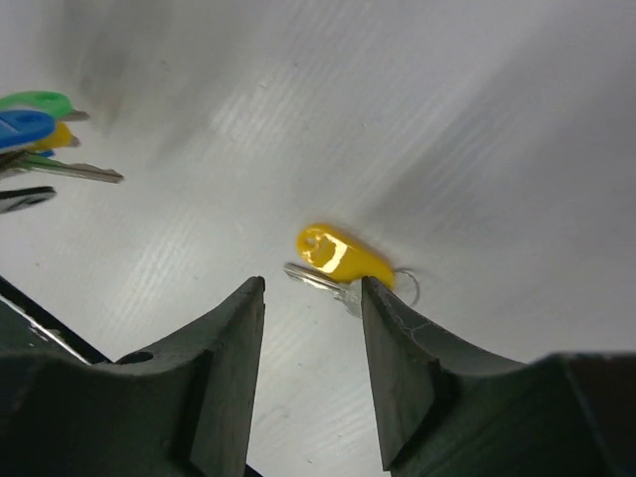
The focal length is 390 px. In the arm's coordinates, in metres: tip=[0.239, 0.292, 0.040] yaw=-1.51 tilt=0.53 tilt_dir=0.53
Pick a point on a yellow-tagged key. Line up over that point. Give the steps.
Yellow-tagged key: at (328, 248)
Spot straight below the gripper: (330, 250)
Error right in the picture ≈ -0.001 m
Error up in the picture ≈ 0.001 m
Picture right, in the arm's axes = (cos(yaw), sin(yaw)) = (cos(-1.51), sin(-1.51)) = (0.061, -0.998)
Picture up, in the arm's axes = (-sin(yaw), cos(yaw)) = (0.998, 0.061)
Move = error right × picture right + error up × picture up = -0.001 × (0.061, -0.998) + 0.001 × (0.998, 0.061) = (0.001, 0.001) m
New position = tip + move = (0.239, 0.292) + (0.001, 0.001) = (0.240, 0.293) m
Distance to move = √(0.001² + 0.001²) = 0.001 m
Lined up before the move (within 0.02 m)? 0.001 < 0.02, so yes
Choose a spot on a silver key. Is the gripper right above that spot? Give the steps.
Silver key: at (348, 293)
Spot straight below the gripper: (330, 250)
Error right in the picture ≈ 0.009 m
Error up in the picture ≈ -0.022 m
Picture right, in the arm's axes = (cos(yaw), sin(yaw)) = (cos(-1.51), sin(-1.51)) = (0.061, -0.998)
Picture up, in the arm's axes = (-sin(yaw), cos(yaw)) = (0.998, 0.061)
Move = error right × picture right + error up × picture up = 0.009 × (0.061, -0.998) + (-0.022) × (0.998, 0.061) = (-0.021, -0.010) m
New position = tip + move = (0.239, 0.292) + (-0.021, -0.010) = (0.218, 0.282) m
Distance to move = √((-0.021)² + (-0.010)²) = 0.023 m
Lined up (within 0.02 m)? 0.023 ≥ 0.02, so no
